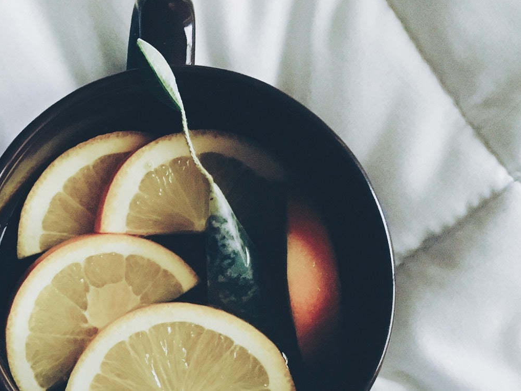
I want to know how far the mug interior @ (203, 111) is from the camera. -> Roughly 0.220 m from the viewpoint.
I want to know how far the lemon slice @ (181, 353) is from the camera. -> Roughly 0.201 m from the viewpoint.
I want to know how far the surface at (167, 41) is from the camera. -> Roughly 0.202 m from the viewpoint.
